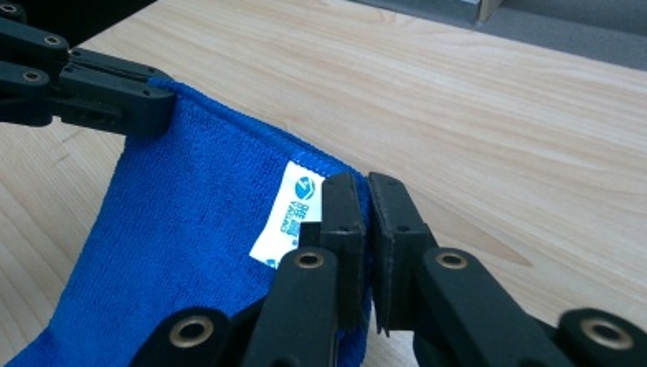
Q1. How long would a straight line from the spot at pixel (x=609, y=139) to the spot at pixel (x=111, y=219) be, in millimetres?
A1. 287

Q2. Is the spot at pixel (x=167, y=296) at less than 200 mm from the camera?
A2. yes

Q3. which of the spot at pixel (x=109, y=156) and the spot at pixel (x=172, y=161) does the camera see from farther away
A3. spot at pixel (x=109, y=156)

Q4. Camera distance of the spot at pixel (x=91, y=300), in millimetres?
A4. 168

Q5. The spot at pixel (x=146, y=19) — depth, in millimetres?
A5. 423

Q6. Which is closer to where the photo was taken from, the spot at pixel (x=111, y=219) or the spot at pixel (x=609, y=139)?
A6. spot at pixel (x=111, y=219)

